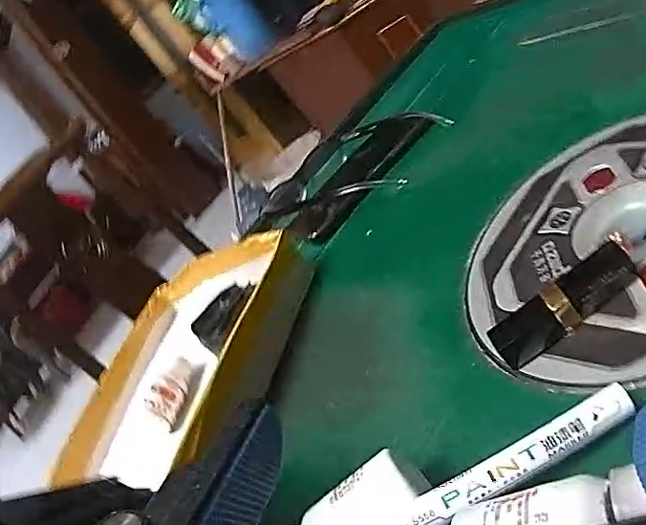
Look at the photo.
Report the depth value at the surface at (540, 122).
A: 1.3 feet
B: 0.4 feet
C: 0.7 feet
A
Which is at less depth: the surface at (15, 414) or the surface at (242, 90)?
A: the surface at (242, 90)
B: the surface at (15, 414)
A
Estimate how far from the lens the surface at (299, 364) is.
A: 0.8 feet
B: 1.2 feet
B
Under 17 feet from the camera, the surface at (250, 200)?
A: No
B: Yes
B
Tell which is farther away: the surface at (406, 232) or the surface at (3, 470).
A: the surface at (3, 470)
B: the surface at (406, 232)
A
